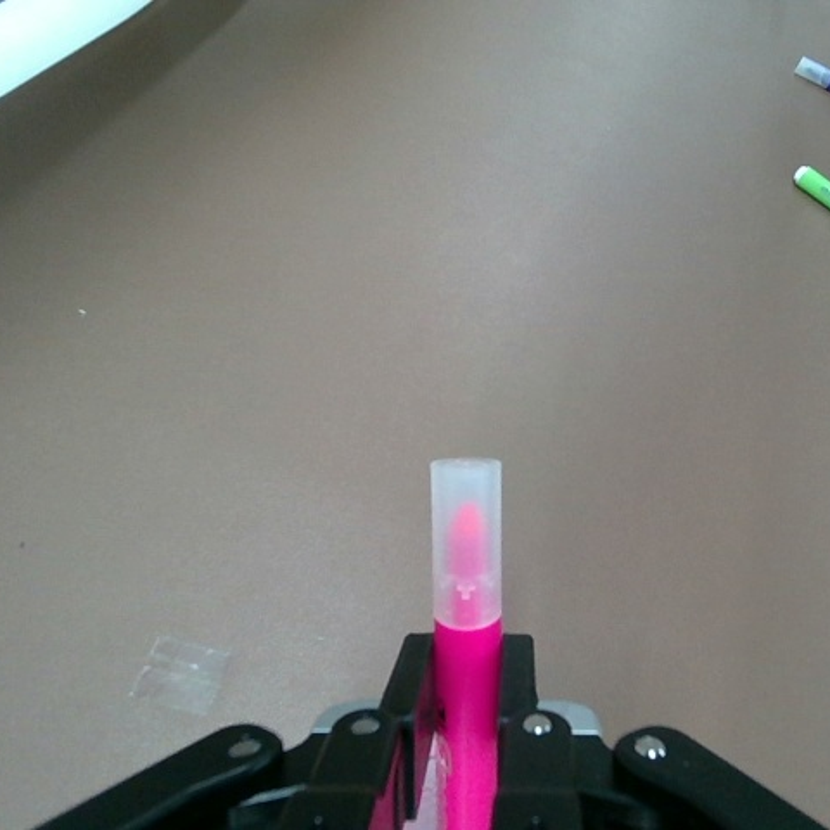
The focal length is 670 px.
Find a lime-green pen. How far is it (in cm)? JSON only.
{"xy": [811, 182], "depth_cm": 52.4}
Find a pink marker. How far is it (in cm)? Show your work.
Position in the image: (462, 483)
Opposite edges: (434, 644), (500, 643)
Apparent size = sqrt((500 - 434)^2 + (644 - 643)^2) = 66 px
Actual size: about 1.4 cm
Distance from the camera = focal length * actual size / apparent size = 670 * 1.4 / 66 = 14.2 cm
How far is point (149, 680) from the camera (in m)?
0.257
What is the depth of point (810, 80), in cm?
63.7
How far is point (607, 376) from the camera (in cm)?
38.7
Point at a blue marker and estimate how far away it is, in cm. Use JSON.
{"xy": [808, 70], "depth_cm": 63.7}
